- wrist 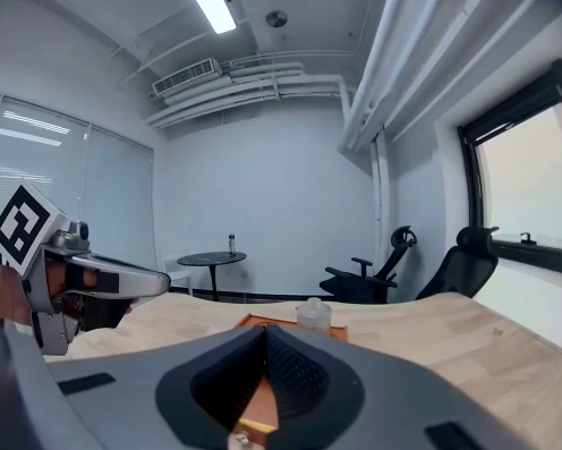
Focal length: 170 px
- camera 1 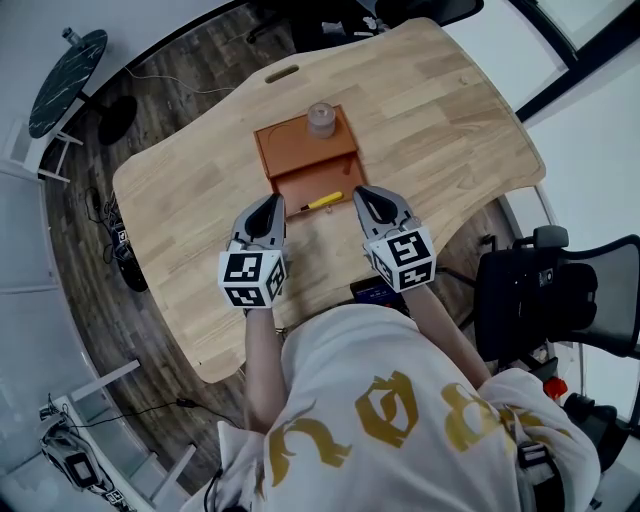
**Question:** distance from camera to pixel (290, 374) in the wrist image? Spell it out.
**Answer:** Seven centimetres.

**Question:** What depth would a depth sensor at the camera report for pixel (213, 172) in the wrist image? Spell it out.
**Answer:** Two hundred twenty-seven centimetres.

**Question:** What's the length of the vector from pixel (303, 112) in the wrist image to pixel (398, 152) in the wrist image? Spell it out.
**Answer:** One hundred thirty-two centimetres.

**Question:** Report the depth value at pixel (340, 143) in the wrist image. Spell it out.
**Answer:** One hundred ninety-seven centimetres.

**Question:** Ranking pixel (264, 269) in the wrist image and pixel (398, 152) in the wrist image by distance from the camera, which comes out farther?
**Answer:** Pixel (264, 269) in the wrist image.

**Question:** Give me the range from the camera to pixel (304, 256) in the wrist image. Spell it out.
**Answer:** Two hundred fourteen centimetres.

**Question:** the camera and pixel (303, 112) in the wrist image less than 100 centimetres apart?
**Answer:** No.

